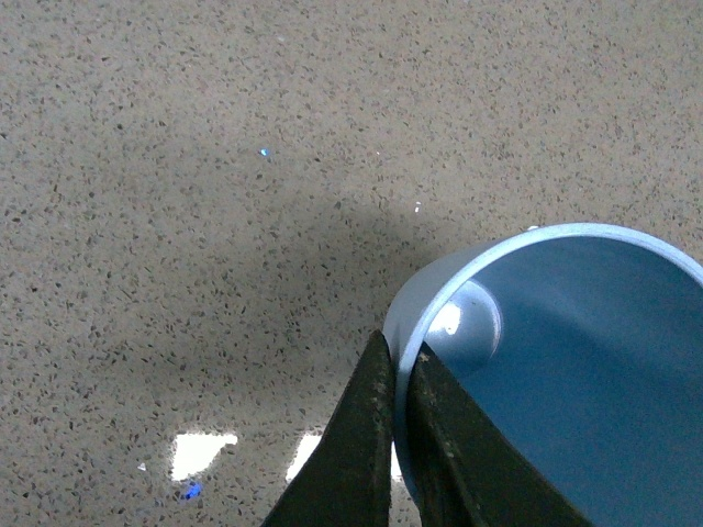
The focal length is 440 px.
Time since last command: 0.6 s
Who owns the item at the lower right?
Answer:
The photo can't show that.
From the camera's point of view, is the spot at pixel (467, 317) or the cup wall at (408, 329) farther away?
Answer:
spot at pixel (467, 317)
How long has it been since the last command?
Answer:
It has been 0.6 s since the last command.
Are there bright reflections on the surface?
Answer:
Yes, near the bottom.
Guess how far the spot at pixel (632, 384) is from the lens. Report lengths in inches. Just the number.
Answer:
4.7
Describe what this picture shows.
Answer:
Dark gripper fingers are at the rim of a blue cup over a speckled grey surface.
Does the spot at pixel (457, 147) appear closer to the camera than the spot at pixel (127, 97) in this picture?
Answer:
No
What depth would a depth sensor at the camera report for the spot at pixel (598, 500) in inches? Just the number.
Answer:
4.4
